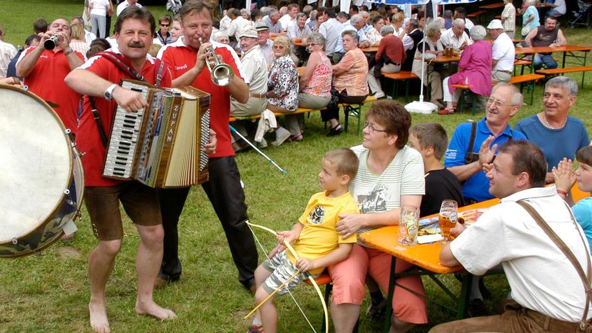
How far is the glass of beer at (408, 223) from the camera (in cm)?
340.2
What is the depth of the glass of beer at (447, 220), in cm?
348.6
